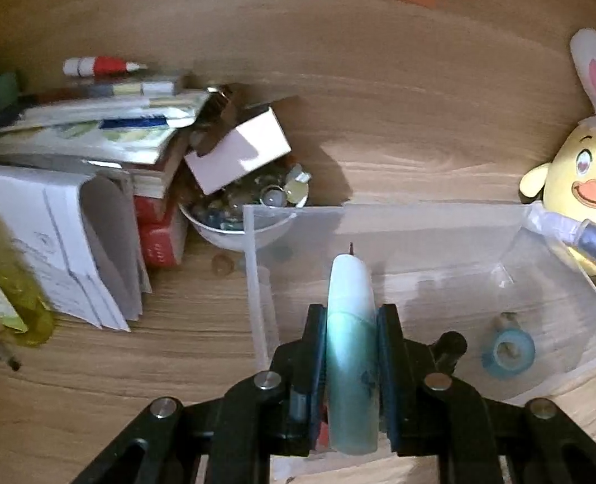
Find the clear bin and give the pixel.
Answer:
(567,293)

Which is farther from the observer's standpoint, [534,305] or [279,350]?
[534,305]

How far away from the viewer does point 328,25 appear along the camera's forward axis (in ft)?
0.79

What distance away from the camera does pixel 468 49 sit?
253 mm

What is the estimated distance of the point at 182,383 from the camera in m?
0.21

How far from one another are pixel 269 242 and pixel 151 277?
0.11 meters

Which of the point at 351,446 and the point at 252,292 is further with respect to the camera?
the point at 252,292

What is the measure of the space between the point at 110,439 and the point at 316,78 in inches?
12.62

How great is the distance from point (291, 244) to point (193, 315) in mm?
94

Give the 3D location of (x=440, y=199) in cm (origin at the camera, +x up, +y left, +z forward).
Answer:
(5.1, -16.7, 37.9)

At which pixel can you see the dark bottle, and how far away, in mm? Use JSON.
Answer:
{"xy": [453, 346], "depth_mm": 138}

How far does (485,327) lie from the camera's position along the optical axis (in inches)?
10.10

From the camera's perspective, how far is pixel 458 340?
5.49 inches

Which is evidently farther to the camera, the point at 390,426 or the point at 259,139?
the point at 259,139

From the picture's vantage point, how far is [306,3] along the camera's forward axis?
0.740ft

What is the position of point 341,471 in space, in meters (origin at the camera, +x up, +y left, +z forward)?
(-0.143, -0.020, 0.177)

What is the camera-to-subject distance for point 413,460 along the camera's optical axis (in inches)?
7.13

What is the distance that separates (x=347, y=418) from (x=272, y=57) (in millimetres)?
266

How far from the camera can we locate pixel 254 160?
0.792ft
